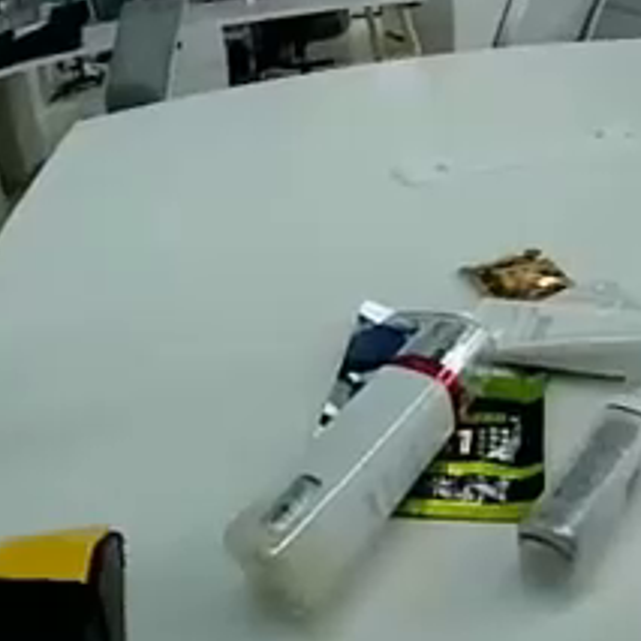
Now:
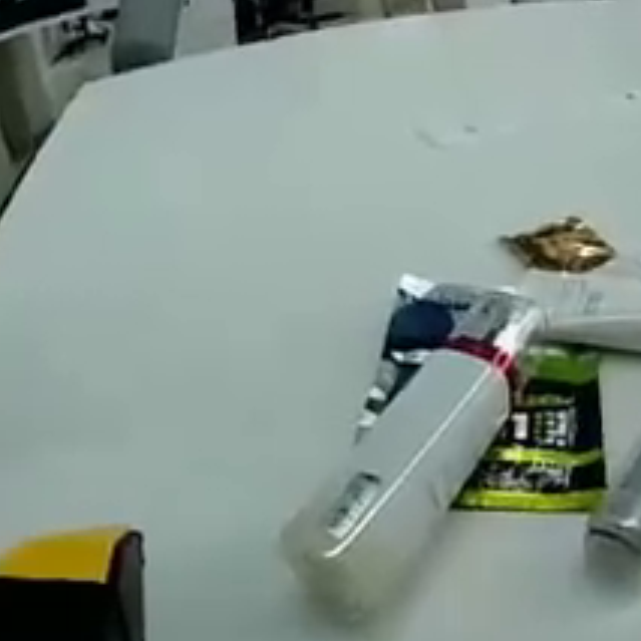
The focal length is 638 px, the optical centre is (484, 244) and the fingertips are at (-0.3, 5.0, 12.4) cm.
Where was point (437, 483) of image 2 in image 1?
[378, 491]
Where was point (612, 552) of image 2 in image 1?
[544, 557]
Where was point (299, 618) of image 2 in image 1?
[247, 614]
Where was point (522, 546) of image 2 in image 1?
[460, 552]
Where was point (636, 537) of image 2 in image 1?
[567, 543]
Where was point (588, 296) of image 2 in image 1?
[537, 321]
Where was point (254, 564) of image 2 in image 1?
[206, 561]
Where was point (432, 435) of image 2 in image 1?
[373, 444]
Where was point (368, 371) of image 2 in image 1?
[324, 390]
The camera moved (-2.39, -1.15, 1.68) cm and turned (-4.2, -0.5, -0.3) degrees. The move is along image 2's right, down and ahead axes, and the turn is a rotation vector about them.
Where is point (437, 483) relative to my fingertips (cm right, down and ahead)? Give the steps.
Same point in image 1: (378, 491)
Lens distortion: too large to triangulate
Estimated depth ≈ 24.2 cm
Right of the camera ≈ -1.9 cm
Down from the camera ≈ 9.5 cm
From the fingertips = (right, down, depth) − fingertips = (-1.9, 9.5, 24.2) − (-0.3, 5.0, 12.4) = (-1.6, 4.5, 11.8) cm
Between the fingers? no
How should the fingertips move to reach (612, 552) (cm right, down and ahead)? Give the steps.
Same point in image 1: (544, 557)
Lens distortion: too large to triangulate
Estimated depth ≈ 22.4 cm
Right of the camera ≈ 5.0 cm
Down from the camera ≈ 12.0 cm
From the fingertips = (right, down, depth) − fingertips = (5.0, 12.0, 22.4) − (-0.3, 5.0, 12.4) = (5.3, 7.0, 10.0) cm
Between the fingers? no
